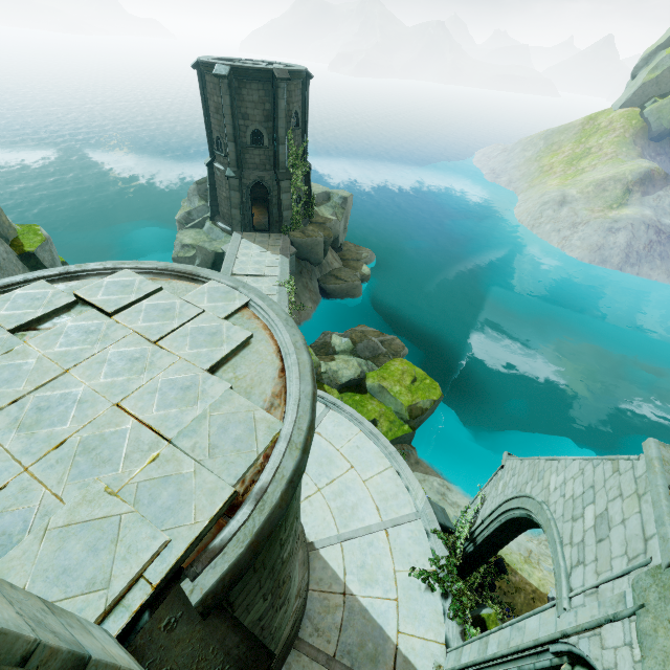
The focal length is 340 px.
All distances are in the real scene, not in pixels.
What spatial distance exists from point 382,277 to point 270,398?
127 feet

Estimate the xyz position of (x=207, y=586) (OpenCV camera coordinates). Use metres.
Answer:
(-0.99, 1.97, 2.62)

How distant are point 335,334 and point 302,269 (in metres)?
7.22

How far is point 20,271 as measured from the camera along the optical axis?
10.7 m

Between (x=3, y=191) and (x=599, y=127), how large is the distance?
102737mm

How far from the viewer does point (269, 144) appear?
72.6ft

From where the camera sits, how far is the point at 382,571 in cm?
960

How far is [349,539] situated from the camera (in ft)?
33.2

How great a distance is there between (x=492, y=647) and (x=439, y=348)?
2930cm

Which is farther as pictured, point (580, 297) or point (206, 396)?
point (580, 297)

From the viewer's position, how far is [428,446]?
19.3m

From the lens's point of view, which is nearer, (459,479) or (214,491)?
(214,491)

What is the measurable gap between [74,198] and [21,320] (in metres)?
75.3

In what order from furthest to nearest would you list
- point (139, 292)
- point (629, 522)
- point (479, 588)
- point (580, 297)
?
1. point (580, 297)
2. point (479, 588)
3. point (139, 292)
4. point (629, 522)

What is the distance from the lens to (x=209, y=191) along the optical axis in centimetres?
2538

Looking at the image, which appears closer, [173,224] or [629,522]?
[629,522]

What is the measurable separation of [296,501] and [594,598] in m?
3.98

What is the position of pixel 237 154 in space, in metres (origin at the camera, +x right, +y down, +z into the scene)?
(-6.44, -11.88, 22.03)

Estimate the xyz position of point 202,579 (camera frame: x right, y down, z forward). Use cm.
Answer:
(-105, 193, 265)

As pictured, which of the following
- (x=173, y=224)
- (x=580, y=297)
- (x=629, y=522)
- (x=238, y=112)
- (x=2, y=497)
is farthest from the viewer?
(x=173, y=224)

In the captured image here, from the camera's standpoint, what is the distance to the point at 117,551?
2.66m

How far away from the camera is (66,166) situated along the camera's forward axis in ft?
222

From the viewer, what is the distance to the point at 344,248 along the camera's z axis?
33.1 m
